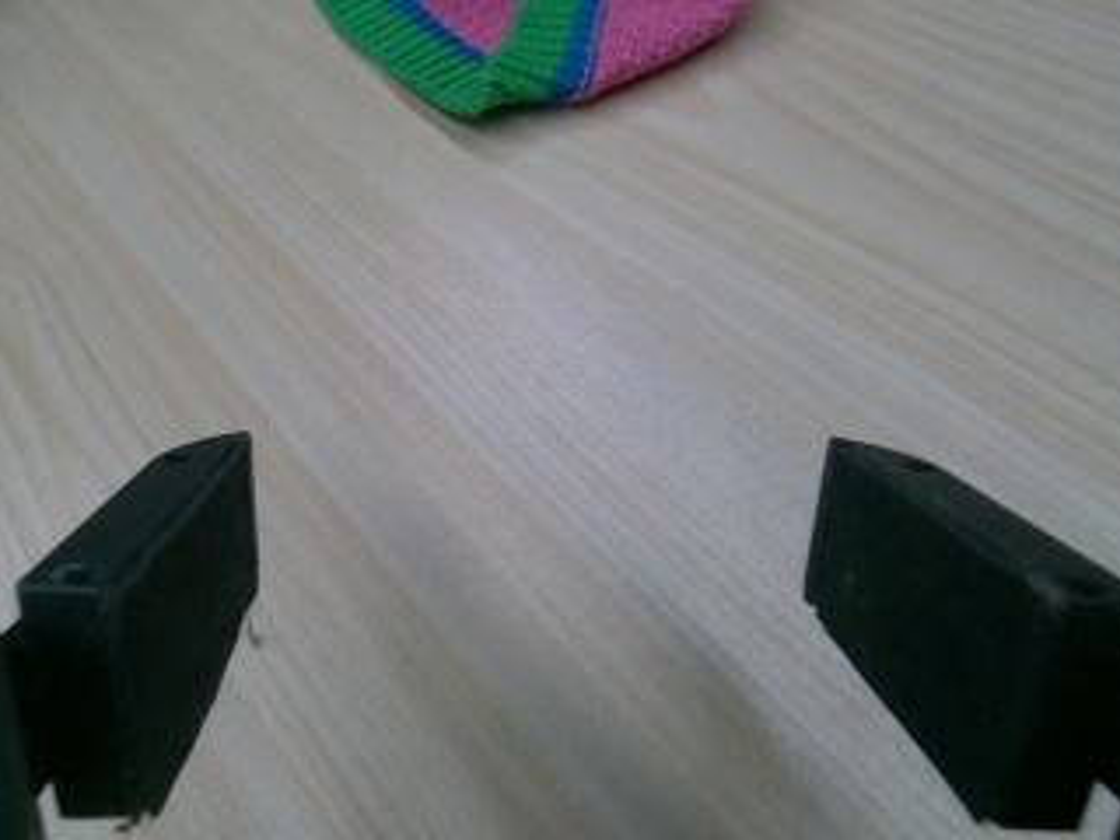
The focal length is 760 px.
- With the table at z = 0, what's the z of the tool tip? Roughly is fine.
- 0.03 m
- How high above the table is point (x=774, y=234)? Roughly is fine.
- 0.00 m
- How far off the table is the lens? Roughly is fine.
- 0.13 m
